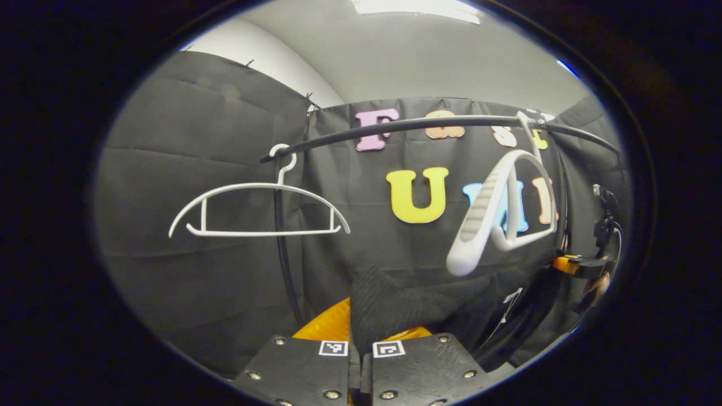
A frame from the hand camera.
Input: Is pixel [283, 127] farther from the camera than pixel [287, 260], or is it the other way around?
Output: Looks like pixel [283, 127].
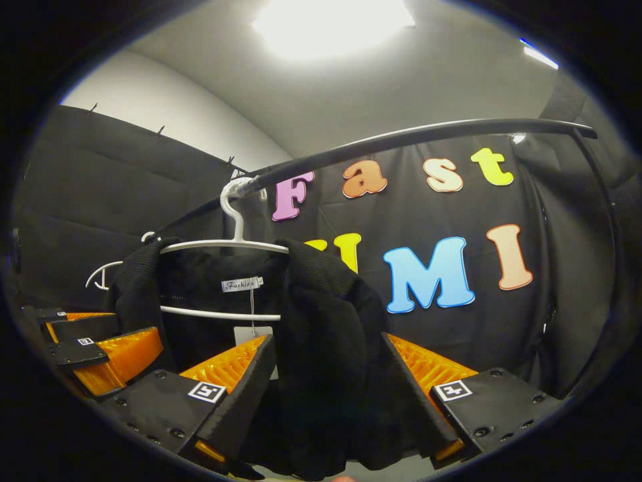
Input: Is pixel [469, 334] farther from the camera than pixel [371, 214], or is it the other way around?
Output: Looks like pixel [371, 214].
